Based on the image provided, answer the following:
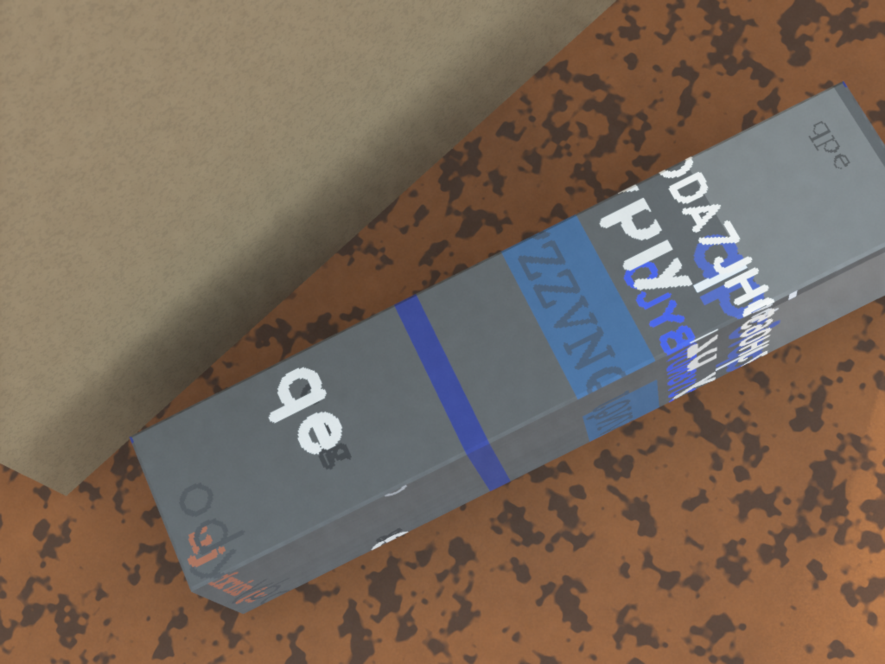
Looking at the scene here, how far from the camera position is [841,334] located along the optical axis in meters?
0.384

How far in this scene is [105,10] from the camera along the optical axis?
272 mm

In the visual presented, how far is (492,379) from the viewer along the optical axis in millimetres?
348

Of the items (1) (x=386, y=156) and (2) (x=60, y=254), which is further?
(1) (x=386, y=156)

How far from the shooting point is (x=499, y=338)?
0.351 metres

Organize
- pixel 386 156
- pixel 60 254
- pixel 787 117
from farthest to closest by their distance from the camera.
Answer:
pixel 386 156 > pixel 787 117 > pixel 60 254

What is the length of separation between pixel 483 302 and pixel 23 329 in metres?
0.105

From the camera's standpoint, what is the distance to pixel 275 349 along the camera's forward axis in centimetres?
40.7

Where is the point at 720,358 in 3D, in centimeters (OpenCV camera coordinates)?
(6.8, 0.6, 36.8)

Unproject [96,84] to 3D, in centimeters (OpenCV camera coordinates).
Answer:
(-6.6, -4.7, 28.5)

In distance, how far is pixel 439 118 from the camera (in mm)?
398

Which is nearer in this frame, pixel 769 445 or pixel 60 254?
pixel 60 254

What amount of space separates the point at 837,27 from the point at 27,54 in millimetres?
233

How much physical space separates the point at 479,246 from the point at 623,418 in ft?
0.208

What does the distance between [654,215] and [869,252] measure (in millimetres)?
50

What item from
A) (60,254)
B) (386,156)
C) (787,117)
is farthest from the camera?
(386,156)

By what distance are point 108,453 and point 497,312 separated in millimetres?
120

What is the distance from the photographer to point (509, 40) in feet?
1.290

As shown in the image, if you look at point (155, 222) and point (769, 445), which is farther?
point (769, 445)

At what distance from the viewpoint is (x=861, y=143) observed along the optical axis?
0.351 metres

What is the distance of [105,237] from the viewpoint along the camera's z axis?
326mm

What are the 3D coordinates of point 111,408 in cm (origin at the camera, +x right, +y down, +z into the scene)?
(-8.5, 2.0, 38.6)

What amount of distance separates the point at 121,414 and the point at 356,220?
0.081 m
